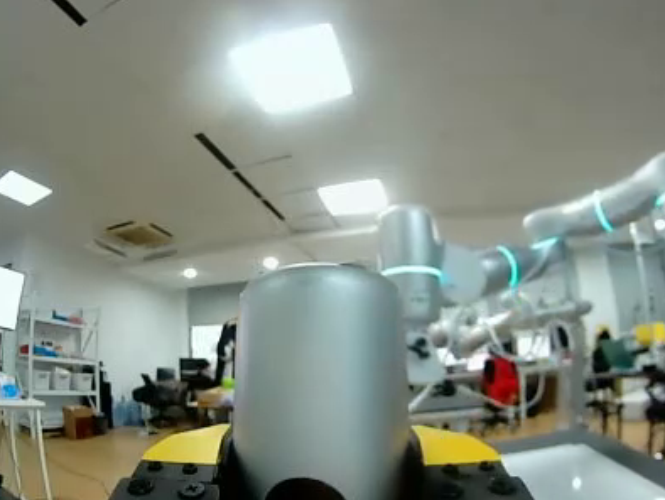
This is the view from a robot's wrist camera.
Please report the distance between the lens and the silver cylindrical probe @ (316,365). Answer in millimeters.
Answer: ~80 mm
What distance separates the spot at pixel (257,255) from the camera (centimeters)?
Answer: ~486.2 cm
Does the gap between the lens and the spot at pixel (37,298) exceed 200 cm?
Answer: yes
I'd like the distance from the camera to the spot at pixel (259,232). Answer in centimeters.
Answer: ~427.2 cm
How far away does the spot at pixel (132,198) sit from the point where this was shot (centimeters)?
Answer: ~318.9 cm
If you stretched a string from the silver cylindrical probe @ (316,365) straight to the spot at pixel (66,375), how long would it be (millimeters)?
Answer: ~4919 mm
